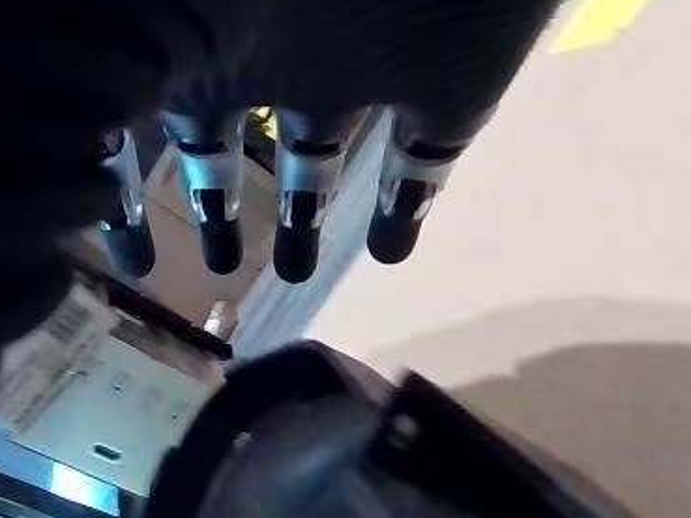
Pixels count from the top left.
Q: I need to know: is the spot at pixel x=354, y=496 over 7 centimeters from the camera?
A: yes
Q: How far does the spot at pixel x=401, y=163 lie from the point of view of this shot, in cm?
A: 14.0
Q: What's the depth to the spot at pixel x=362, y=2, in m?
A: 0.076
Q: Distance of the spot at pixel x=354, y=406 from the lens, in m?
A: 0.137
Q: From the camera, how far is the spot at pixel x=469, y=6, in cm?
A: 8.1
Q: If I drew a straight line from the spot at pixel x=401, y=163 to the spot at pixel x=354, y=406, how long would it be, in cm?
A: 5.6
